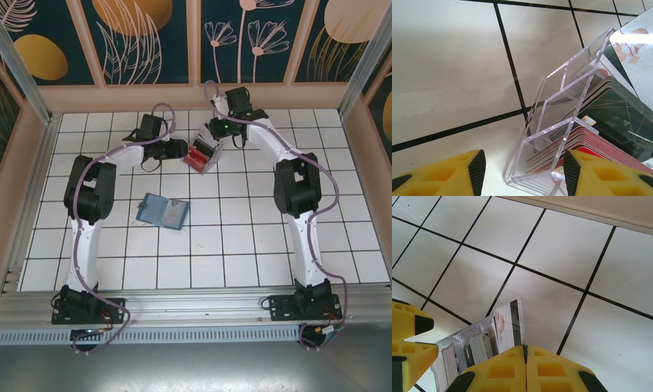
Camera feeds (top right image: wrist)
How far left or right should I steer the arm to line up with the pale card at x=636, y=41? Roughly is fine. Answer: right by 7 cm
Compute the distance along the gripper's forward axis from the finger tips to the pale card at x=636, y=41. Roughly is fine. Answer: about 4 cm
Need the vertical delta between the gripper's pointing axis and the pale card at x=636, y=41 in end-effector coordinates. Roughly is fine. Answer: up by 6 cm
